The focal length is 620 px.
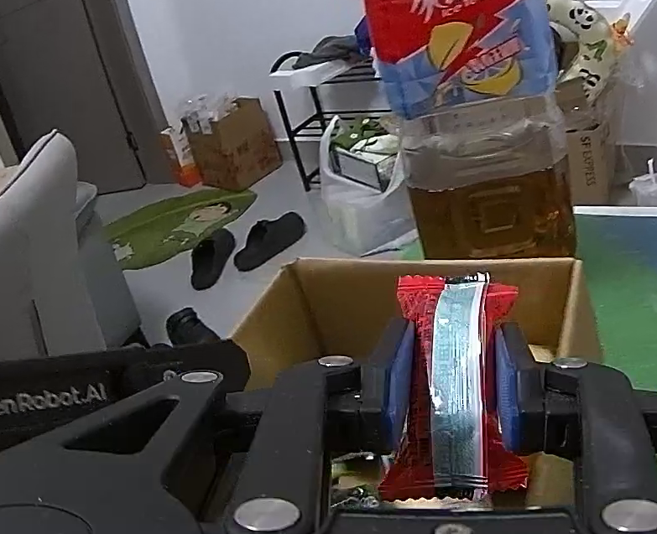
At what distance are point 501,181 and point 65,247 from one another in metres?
0.38

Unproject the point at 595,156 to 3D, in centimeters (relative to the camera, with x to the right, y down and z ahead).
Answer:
(70.6, -28.9, 154.2)

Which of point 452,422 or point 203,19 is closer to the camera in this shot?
point 452,422

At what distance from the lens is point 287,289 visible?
0.33 m

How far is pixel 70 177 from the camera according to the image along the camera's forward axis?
53.5cm

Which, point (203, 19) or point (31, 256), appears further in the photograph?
point (203, 19)

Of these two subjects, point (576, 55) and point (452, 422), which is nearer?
point (452, 422)

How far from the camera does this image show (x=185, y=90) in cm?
266.6

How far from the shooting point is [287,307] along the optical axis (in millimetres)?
325

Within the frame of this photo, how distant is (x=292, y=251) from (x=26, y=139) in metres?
1.81

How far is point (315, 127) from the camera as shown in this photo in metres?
2.36

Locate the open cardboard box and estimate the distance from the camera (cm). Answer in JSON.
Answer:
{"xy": [301, 303], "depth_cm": 33.4}

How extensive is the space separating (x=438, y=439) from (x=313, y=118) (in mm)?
2310

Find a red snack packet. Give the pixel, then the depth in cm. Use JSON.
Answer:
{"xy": [452, 386], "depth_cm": 11.6}

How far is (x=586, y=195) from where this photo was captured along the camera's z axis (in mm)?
1608

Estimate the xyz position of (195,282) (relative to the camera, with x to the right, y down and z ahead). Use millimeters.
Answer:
(-424, 54, 1976)

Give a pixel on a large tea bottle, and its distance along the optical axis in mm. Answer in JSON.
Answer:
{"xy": [469, 101], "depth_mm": 336}

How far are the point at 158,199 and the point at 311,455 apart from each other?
9.192 ft

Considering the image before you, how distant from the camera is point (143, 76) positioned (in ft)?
8.53

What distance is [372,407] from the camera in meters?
0.10
